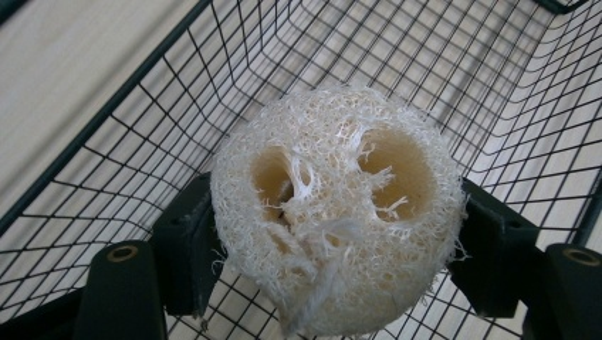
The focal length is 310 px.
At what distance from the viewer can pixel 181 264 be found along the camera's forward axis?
66 millimetres

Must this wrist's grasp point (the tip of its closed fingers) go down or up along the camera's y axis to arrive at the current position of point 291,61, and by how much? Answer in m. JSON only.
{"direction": "up", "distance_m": 0.073}

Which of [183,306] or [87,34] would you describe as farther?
[87,34]

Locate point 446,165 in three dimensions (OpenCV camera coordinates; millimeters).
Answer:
(31, -1, 65)

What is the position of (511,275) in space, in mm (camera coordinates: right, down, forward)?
(47, 23, 68)

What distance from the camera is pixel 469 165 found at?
18.6cm

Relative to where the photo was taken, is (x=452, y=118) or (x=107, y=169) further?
(x=452, y=118)

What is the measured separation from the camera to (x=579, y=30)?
21.1 centimetres

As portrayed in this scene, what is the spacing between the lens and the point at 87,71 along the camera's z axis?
6.86 inches

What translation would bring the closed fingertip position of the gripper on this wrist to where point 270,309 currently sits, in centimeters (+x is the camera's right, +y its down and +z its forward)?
(-2.6, 6.5, 4.7)

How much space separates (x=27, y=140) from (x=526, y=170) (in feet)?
0.95

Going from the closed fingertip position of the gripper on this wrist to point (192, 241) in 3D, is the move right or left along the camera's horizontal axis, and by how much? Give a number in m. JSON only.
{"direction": "left", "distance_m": 0.033}

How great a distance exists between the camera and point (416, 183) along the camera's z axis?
0.07 meters

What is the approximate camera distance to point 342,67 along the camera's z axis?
18.9cm

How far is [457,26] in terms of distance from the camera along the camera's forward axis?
0.20 meters

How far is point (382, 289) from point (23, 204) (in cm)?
10.2

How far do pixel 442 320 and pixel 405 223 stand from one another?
0.467 ft

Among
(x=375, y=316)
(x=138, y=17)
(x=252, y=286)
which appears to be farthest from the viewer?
(x=138, y=17)

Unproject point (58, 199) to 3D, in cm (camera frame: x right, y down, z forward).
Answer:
(-12.7, 1.5, 16.0)

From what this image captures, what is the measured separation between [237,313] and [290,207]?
123 millimetres

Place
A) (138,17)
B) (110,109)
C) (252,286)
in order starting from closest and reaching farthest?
(110,109)
(252,286)
(138,17)

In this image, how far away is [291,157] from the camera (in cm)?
6.4

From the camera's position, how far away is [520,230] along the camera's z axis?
0.07 m

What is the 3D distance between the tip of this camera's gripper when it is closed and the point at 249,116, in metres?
0.08

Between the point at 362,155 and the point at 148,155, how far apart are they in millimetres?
139

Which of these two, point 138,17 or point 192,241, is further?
point 138,17
